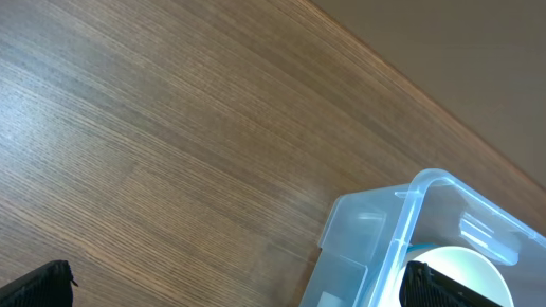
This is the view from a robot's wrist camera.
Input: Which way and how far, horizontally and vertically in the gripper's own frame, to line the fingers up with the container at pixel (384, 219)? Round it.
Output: 0.13 meters to the right / 0.11 meters down.
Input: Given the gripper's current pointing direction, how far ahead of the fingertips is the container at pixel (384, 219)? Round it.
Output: Approx. 0.17 meters.
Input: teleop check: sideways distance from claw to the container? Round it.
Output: 0.13 meters to the right.
